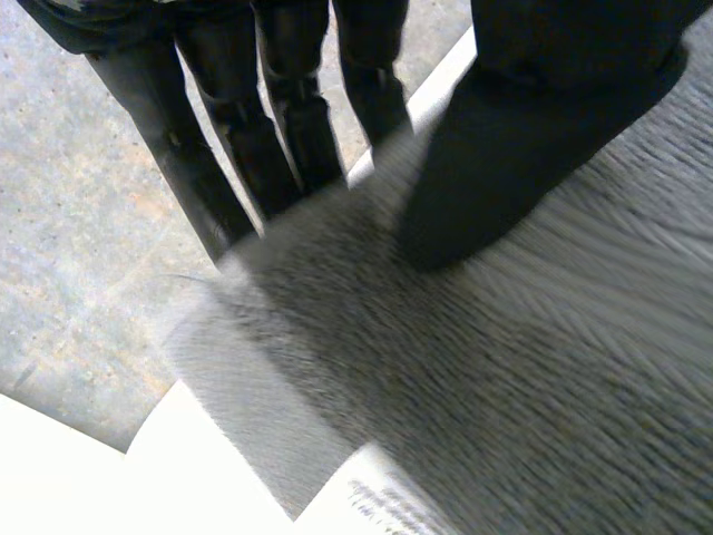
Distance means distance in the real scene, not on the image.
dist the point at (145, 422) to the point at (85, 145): 32 cm
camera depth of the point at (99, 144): 46 cm
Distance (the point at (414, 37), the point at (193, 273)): 40 cm
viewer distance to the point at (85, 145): 46 cm
